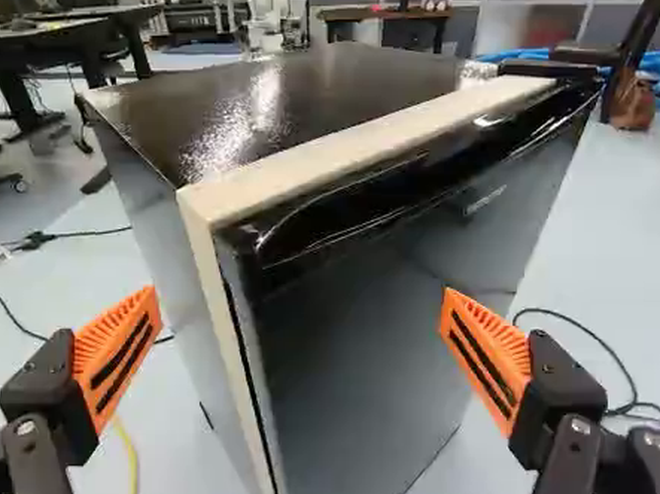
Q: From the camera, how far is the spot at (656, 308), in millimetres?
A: 1231 mm
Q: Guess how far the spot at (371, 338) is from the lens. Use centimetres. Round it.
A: 31 cm
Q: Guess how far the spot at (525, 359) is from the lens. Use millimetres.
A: 137 mm
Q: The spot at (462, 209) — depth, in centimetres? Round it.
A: 31 cm
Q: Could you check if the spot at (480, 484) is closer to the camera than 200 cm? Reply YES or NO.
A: YES
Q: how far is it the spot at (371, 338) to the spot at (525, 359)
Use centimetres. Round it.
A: 18 cm
